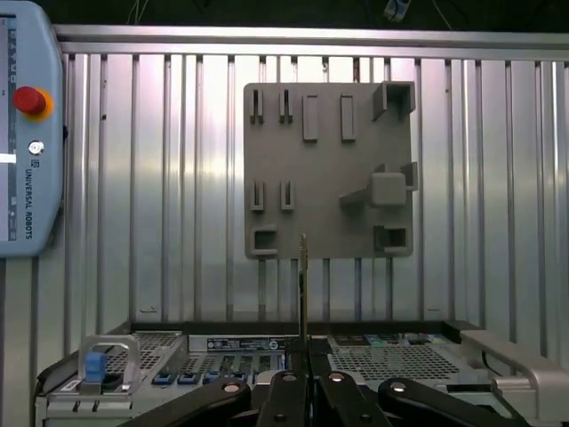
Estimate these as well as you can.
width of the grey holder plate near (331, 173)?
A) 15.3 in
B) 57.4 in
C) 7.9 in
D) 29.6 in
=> C
